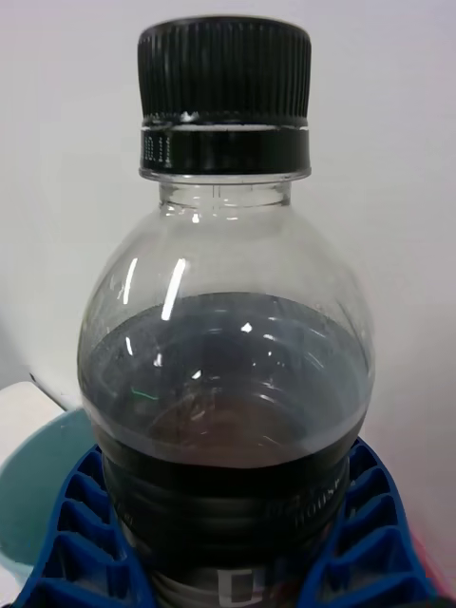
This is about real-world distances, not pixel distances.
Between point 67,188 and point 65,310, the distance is 8 in.
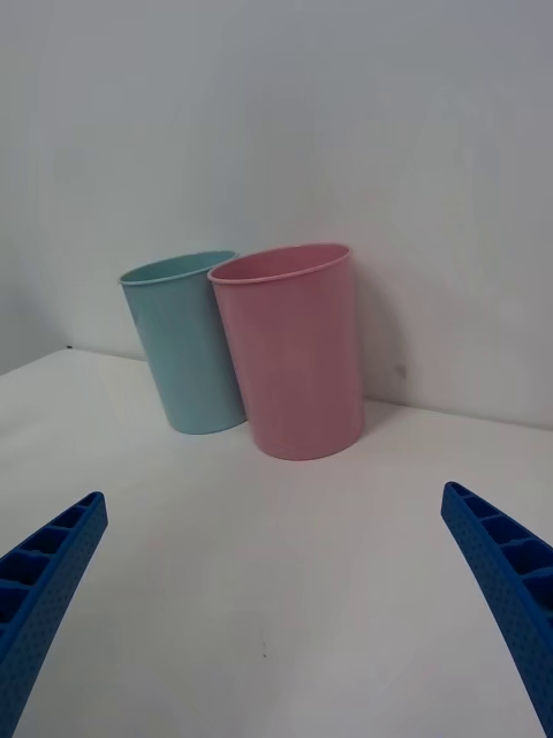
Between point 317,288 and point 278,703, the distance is 14 in.
